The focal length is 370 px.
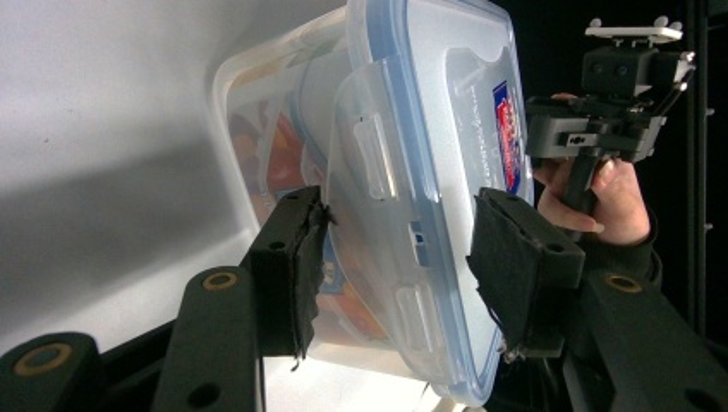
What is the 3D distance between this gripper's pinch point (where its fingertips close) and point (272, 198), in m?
0.041

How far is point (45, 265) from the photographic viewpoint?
0.078 meters

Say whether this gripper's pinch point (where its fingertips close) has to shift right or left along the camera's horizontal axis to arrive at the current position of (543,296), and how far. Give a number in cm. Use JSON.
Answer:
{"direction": "right", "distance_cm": 2.4}

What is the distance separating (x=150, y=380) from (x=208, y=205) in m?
0.061

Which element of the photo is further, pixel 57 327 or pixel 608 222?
pixel 608 222

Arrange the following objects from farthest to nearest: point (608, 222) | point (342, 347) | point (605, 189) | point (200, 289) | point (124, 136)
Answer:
point (608, 222) > point (605, 189) > point (342, 347) > point (124, 136) > point (200, 289)

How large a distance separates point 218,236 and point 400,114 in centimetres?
6.9

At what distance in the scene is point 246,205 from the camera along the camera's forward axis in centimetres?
12.5

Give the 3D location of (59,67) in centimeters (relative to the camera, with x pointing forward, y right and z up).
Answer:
(8.3, -6.8, 3.1)

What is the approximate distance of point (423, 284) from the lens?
0.096 m

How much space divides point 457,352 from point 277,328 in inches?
2.09

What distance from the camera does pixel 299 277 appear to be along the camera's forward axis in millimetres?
75

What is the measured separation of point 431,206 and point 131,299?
7.8 centimetres

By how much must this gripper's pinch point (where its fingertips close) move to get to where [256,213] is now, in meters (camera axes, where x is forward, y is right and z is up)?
(0.012, -0.046, 0.005)

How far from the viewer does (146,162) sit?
3.85 inches

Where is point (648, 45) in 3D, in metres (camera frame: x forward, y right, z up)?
(0.258, 0.198, 0.112)

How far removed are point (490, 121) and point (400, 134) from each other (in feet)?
0.240

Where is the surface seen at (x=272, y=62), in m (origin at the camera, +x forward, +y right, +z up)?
(0.106, -0.026, 0.041)

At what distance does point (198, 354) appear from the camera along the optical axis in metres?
0.052

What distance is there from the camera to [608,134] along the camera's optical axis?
232 mm

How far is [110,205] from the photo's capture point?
0.293 feet

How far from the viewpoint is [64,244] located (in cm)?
8.1

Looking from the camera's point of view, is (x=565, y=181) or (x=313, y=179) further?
(x=565, y=181)

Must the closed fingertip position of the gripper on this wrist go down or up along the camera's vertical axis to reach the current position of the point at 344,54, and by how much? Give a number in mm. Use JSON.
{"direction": "up", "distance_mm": 44}

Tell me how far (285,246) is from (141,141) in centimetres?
5.5

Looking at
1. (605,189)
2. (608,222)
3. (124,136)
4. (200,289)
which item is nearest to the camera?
(200,289)

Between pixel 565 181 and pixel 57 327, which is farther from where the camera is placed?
pixel 565 181
